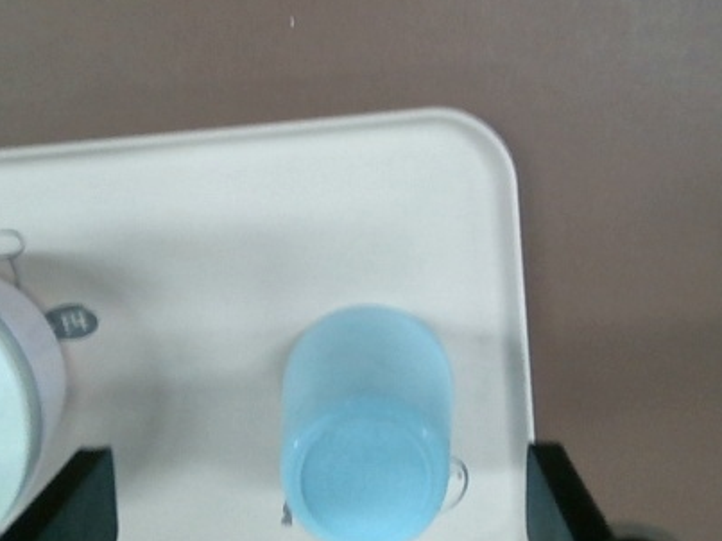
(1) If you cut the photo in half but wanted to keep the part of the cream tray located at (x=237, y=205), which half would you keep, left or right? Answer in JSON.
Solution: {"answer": "left"}
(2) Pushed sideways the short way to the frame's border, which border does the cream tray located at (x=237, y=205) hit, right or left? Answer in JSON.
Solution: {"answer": "left"}
